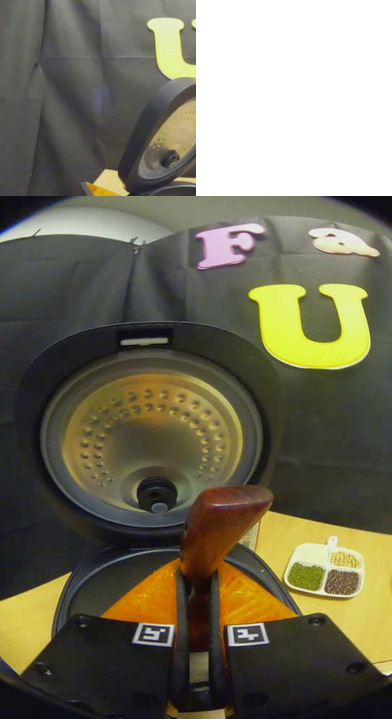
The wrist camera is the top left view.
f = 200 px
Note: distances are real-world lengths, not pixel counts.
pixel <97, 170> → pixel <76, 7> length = 95 cm.
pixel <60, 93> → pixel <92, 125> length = 23 cm.
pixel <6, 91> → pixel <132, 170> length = 61 cm.
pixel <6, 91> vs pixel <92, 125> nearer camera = Pixel <6, 91>.
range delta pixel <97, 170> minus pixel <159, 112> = 64 cm.
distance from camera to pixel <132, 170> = 34 cm.
